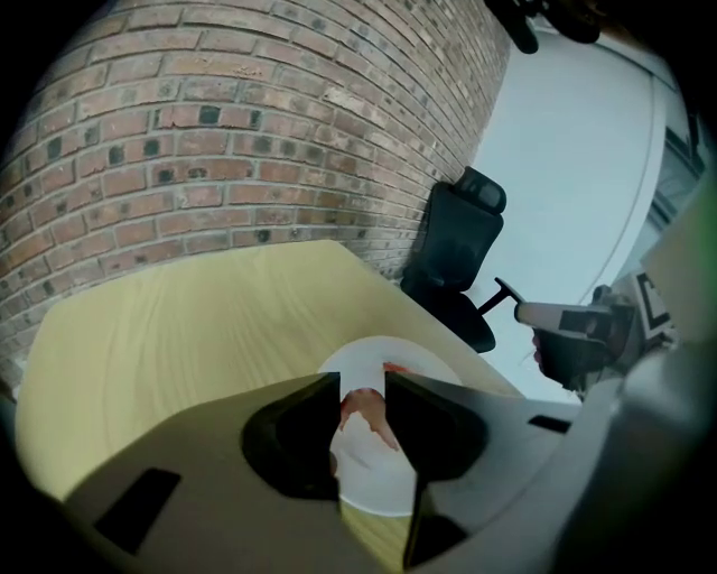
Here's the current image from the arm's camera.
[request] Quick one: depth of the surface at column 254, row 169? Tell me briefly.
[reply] About 31.5 cm from the camera.
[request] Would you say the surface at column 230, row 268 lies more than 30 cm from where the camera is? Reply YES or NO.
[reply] NO
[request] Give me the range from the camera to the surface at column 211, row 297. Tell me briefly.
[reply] The camera is 16.4 cm from the surface at column 211, row 297.
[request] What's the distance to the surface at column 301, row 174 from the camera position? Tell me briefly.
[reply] I'd estimate 39.3 cm.
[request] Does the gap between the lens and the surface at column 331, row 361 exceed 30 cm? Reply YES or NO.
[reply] NO
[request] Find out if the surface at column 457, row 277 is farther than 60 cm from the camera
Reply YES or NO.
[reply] YES
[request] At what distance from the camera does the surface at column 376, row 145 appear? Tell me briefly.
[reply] Depth: 45.8 cm.
